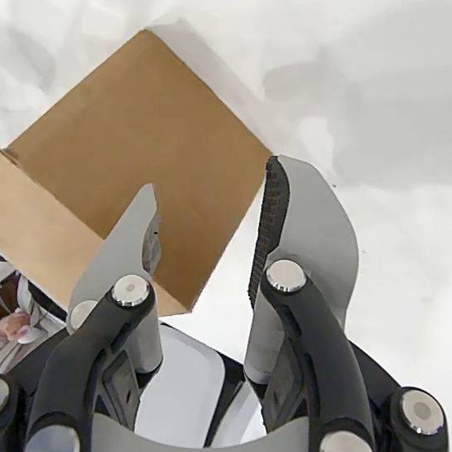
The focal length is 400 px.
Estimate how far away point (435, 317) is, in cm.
19.8
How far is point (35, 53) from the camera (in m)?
0.210
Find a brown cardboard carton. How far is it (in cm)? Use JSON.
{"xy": [142, 120], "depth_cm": 14.6}
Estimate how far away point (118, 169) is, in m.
0.137
